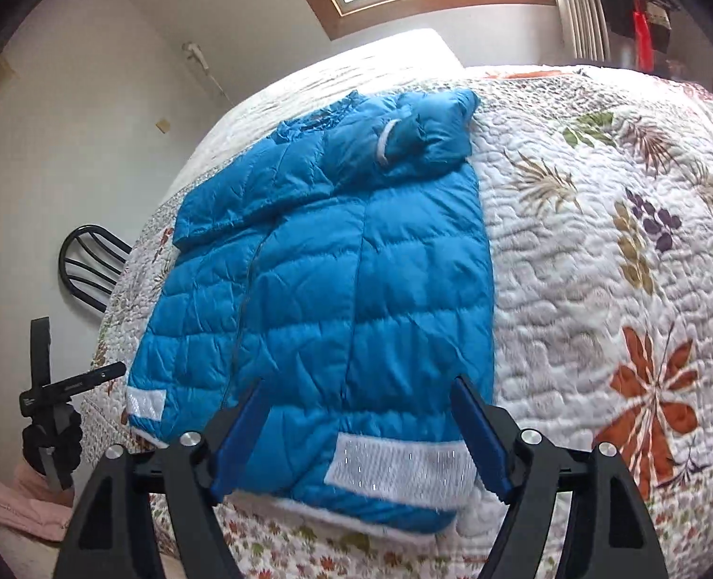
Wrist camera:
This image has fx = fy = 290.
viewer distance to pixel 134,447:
28.9 cm
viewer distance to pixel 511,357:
17.6 cm
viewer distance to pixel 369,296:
21.4 cm
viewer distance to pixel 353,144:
30.7 cm
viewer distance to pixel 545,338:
17.0 cm
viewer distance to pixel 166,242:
55.1 cm
